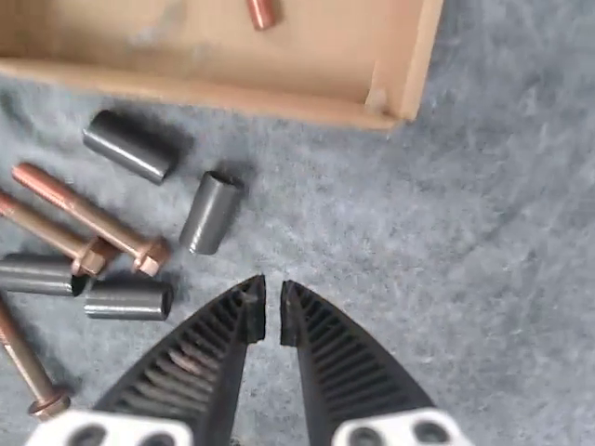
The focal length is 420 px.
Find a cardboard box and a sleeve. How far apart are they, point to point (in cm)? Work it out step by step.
Cardboard box: pixel (215, 90), depth ≈ 15.8 cm
Sleeve: pixel (209, 211), depth ≈ 17.4 cm
Offset in the image plane ≈ 4.5 cm
Depth offset = 17.4 - 15.8 = 1.6 cm
Total distance = √(offset in the image plane² + depth offset²) = √(4.5² + 1.6²) = 4.8 cm
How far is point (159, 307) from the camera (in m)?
0.189
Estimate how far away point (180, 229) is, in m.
0.195
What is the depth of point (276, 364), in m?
0.215
